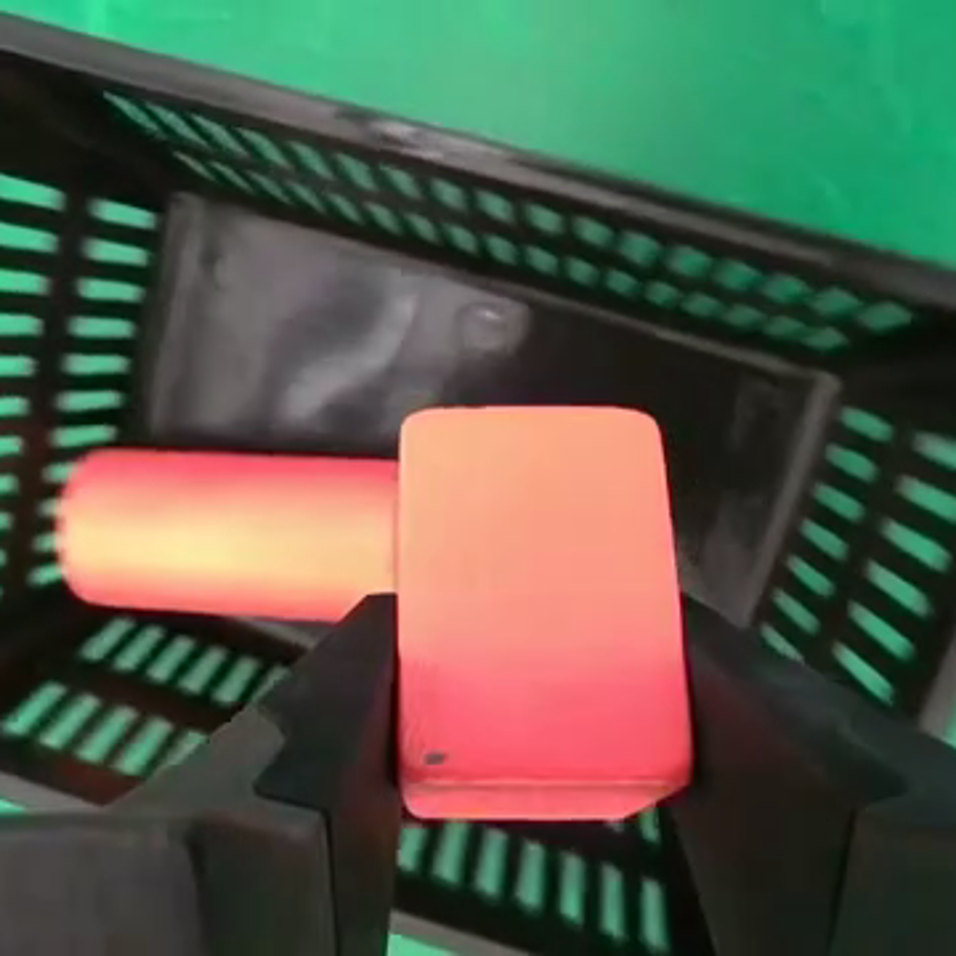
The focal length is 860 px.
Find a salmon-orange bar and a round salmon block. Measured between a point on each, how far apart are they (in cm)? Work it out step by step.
Salmon-orange bar: at (540, 609), depth ~ 8.8 cm
Round salmon block: at (219, 532), depth ~ 17.6 cm
Gap across the image ~ 5.6 cm
Depth gap = 17.6 - 8.8 = 8.8 cm
Distance = sqrt(gap across the image**2 + depth gap**2) = sqrt(5.6**2 + 8.8**2) = 10.4 cm
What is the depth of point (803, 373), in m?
0.182
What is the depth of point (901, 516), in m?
0.153
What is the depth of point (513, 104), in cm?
17.9
